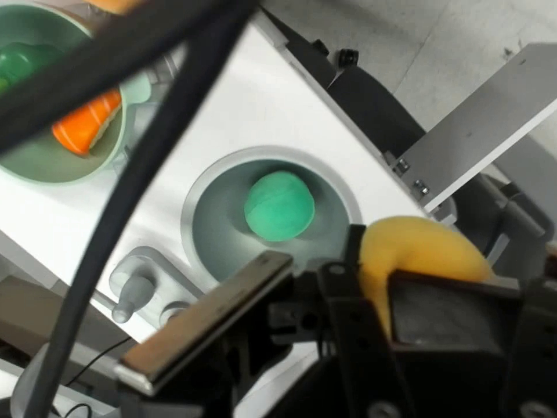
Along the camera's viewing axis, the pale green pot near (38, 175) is 301 mm out.
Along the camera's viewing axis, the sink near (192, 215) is 383 mm out.
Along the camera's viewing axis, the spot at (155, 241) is 399 mm out.
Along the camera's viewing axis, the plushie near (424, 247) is 141 mm out.
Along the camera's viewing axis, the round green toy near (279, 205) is 378 mm out.
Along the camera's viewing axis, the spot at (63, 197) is 388 mm out.
